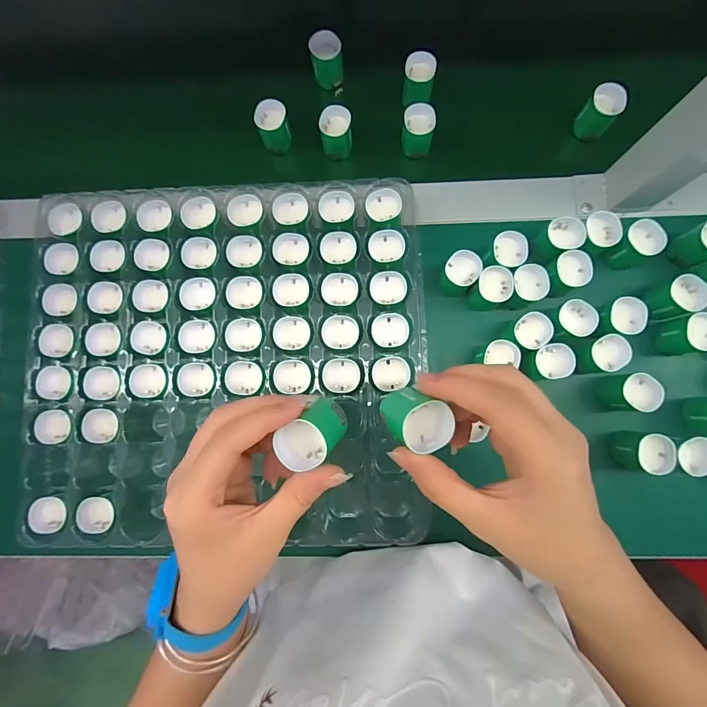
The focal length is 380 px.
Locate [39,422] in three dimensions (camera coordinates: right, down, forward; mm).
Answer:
(-261, 57, 314)

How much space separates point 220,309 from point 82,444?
0.516ft

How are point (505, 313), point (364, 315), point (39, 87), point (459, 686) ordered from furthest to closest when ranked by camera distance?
point (39, 87), point (505, 313), point (364, 315), point (459, 686)

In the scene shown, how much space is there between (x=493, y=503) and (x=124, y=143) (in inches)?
76.71

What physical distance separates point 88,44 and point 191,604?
5.661 ft

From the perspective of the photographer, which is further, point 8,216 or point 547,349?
point 8,216

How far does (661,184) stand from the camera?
30.1 cm

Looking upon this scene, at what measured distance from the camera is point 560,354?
0.303m

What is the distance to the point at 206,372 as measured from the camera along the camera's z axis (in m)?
0.321

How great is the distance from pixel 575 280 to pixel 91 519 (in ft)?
1.445

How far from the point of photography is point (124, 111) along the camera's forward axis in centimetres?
145.1

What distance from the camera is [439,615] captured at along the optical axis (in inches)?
9.28

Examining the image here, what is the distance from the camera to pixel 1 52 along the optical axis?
1.170 m

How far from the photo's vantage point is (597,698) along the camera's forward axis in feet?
0.615

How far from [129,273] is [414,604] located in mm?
333

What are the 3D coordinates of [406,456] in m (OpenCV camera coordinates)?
(0.027, 0.053, 0.196)

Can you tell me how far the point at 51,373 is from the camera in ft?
1.057

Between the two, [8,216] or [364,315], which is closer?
[364,315]

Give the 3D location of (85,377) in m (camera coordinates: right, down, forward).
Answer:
(-0.222, 0.020, 0.314)

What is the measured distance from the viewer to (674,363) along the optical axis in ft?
1.096

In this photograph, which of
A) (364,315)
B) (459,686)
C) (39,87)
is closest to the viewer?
(459,686)

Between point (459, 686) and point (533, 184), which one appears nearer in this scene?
point (459, 686)

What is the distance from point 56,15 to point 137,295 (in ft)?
4.827
